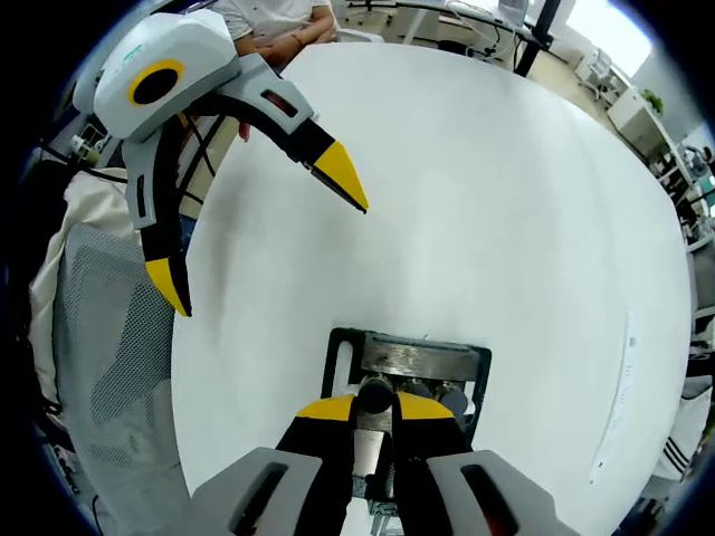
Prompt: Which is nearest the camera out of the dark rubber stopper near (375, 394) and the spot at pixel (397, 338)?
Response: The dark rubber stopper near (375, 394)

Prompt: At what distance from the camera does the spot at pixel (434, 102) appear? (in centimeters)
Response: Approx. 23.3cm

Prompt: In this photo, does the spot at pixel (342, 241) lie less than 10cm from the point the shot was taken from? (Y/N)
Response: N

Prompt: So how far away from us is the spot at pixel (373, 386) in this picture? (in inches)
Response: Approx. 4.7in

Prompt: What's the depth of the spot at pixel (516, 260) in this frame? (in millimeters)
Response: Approx. 197mm

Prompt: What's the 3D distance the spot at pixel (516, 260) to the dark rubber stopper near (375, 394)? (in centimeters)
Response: Approx. 18.0cm

